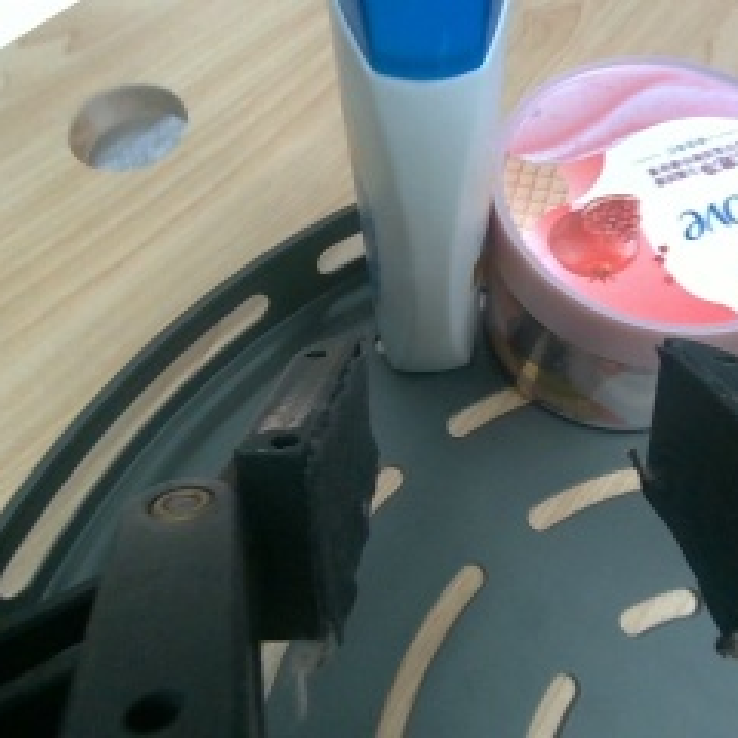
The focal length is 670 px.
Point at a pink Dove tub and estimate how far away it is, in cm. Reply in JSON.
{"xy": [665, 238], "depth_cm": 17.3}
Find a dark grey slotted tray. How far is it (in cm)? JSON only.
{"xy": [536, 631], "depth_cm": 19.7}
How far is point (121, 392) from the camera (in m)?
0.191
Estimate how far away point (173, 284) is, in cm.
25.0
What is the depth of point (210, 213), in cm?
26.4
